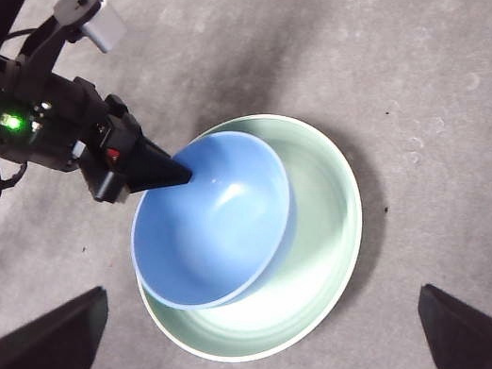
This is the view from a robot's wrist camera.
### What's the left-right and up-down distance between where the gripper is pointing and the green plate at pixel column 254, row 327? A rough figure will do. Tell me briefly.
Go 1 cm left and 14 cm down.

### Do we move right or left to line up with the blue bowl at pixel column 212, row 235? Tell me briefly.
Looks like left.

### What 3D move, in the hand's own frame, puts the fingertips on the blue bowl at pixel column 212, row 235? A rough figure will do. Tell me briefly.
Move 4 cm left, 9 cm down and 22 cm forward.

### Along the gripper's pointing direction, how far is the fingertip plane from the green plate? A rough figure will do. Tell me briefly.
17 cm more.

